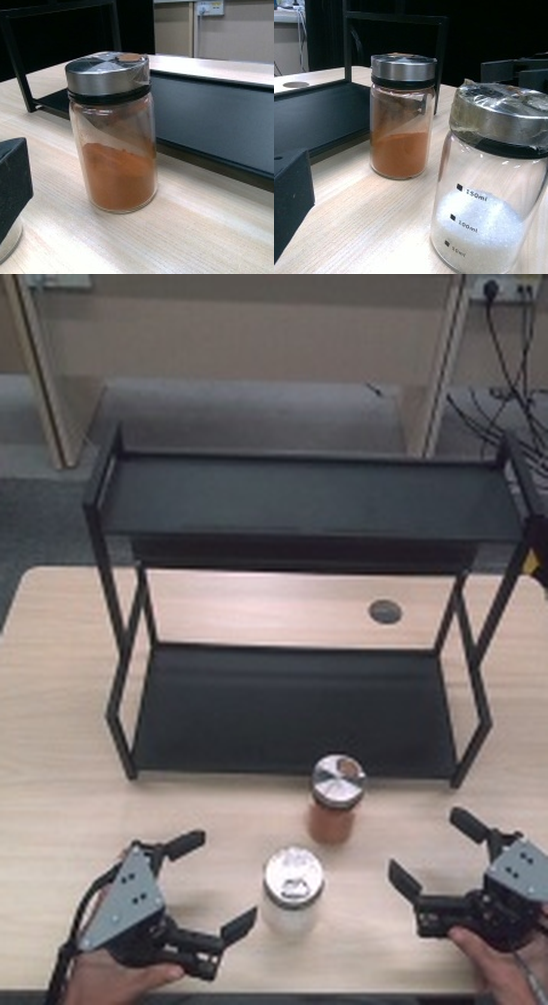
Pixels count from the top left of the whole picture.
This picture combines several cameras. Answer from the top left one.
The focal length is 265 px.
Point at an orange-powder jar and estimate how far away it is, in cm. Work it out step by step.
Location: (114, 131)
Opposite edges: (74, 136), (154, 129)
Size in pixels = √((154 - 74)² + (136 - 129)²) = 80 px
Real size ≈ 6.2 cm
Distance = focal length · real size / size in pixels = 265 · 6.2 / 80 = 20.5 cm
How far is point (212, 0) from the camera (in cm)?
157.4
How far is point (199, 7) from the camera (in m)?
1.644
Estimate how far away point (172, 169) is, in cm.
26.2
